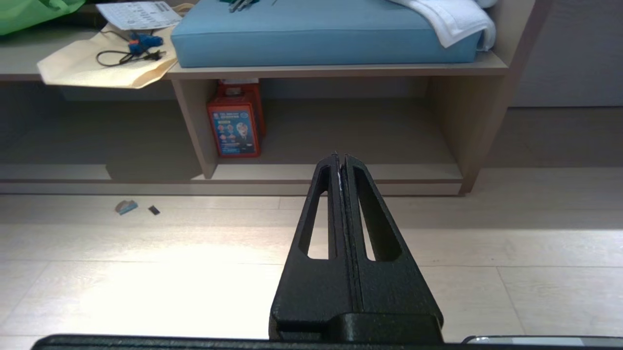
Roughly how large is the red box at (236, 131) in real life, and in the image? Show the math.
Physical size ≈ 19.4 cm
Edge pixels: (228, 96), (242, 156)
Size in the image = sqrt((242 - 228)^2 + (156 - 96)^2) = 62 px
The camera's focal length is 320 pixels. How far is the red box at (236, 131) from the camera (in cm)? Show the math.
Depth = focal length * physical size / size in the image = 320 * 19.4 / 62 = 100.1 cm
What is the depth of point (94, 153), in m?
1.08
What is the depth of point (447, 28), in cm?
68.3
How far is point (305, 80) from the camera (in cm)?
126.7
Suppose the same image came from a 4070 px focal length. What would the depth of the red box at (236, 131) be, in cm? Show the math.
Depth = focal length * physical size / size in the image = 4070 * 19.4 / 62 = 1273.5 cm
